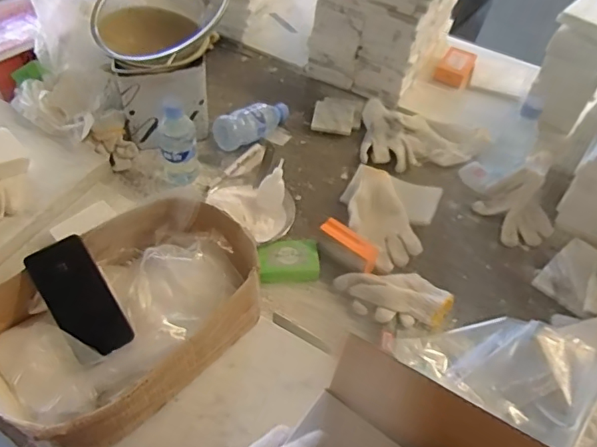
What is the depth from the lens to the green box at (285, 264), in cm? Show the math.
Opposite edges: (259, 261), (319, 261)
Actual size parallel to the image plane ≈ 9.5 cm
Size in pixels = 319 - 259 = 60 px
Focal length ≈ 500 px
Distance from the camera = focal length · actual size / size in pixels = 500 · 9.5 / 60 = 79.2 cm
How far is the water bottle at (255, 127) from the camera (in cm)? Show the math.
Opposite edges: (213, 138), (289, 110)
Actual size parallel to the image plane ≈ 15.1 cm
Size in pixels = √((289 - 213)² + (138 - 110)²) = 81 px
Distance from the camera = focal length · actual size / size in pixels = 500 · 15.1 / 81 = 93.2 cm
